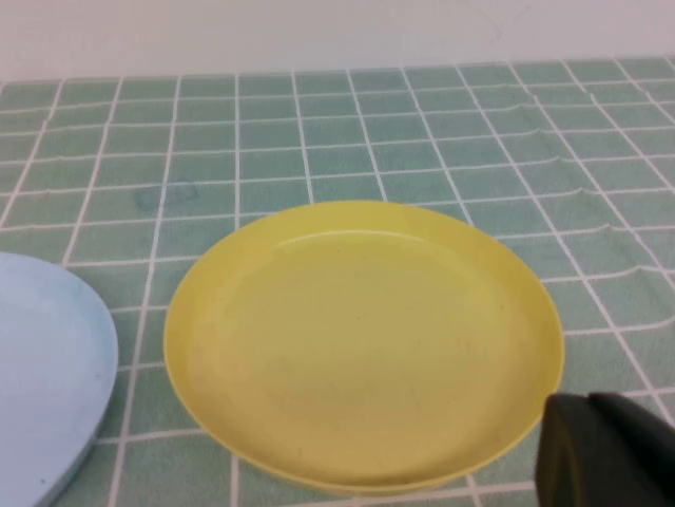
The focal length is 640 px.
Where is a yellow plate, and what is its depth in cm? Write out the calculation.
Position in the image: (364, 344)
Endpoints: (164, 348), (563, 348)
Size in the image = 563 − 164 = 399 px
Physical size ≈ 18.6 cm
Depth = focal length × physical size / size in the image = 640 × 18.6 / 399 = 29.8 cm
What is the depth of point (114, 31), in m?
0.492
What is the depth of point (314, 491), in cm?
25.9
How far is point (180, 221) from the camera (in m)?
0.387
